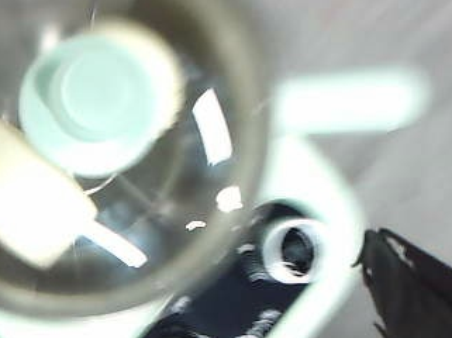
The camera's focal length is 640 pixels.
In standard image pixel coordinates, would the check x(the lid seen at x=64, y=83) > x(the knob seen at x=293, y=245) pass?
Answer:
No
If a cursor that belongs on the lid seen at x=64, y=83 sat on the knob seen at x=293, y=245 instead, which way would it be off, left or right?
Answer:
Right
